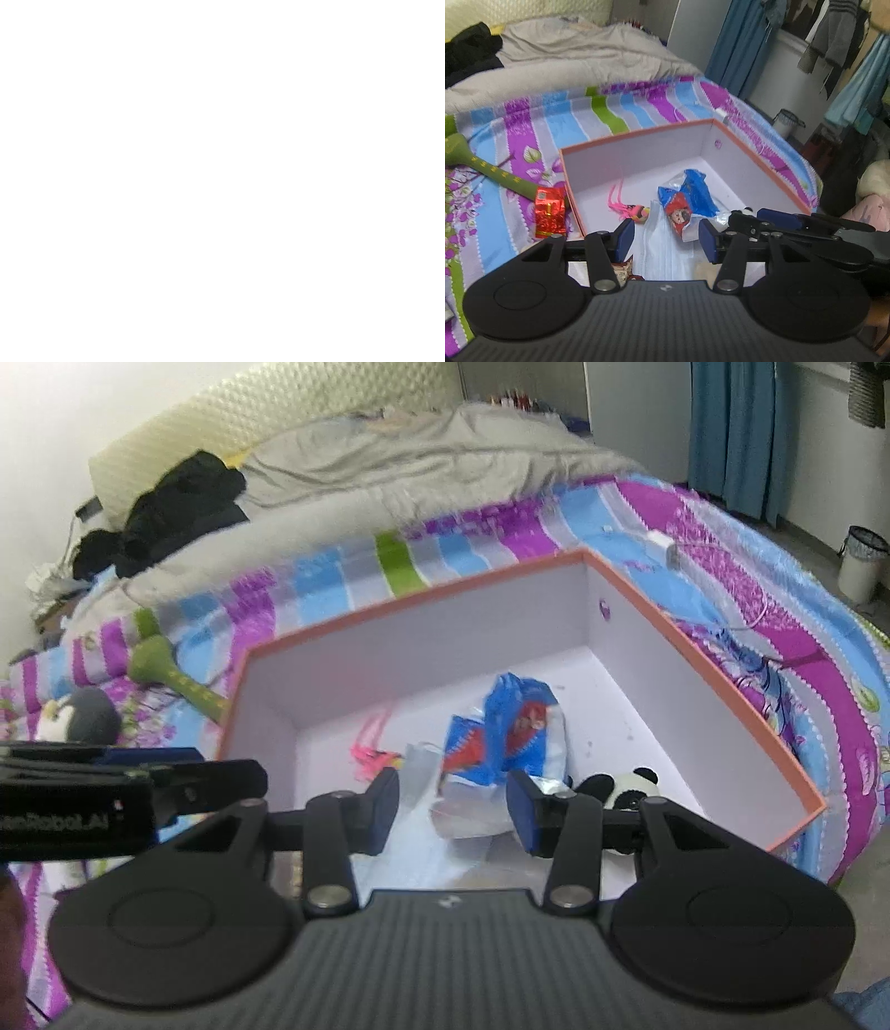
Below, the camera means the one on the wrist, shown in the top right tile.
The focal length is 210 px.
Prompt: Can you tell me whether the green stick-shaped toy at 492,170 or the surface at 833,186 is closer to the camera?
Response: The green stick-shaped toy at 492,170.

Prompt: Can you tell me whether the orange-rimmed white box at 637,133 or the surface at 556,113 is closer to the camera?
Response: The orange-rimmed white box at 637,133.

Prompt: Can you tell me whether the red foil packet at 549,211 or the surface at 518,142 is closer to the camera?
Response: The red foil packet at 549,211.

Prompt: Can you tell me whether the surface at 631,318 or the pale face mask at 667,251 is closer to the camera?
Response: The surface at 631,318.

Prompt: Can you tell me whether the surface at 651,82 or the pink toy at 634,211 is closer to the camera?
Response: The pink toy at 634,211.

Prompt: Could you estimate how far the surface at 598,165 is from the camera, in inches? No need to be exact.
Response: 14 inches.

